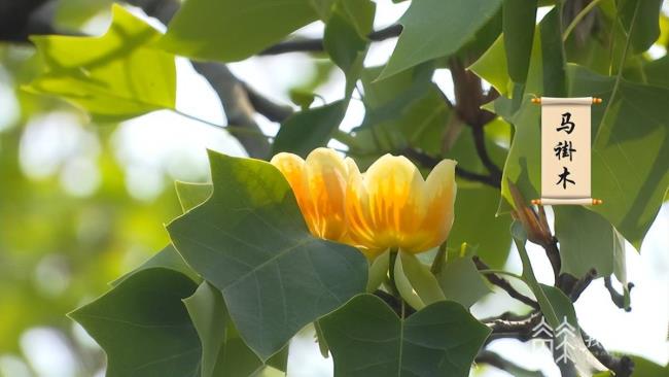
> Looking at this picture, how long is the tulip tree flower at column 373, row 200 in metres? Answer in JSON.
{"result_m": 0.080}
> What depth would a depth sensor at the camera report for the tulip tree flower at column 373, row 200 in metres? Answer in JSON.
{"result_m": 0.801}
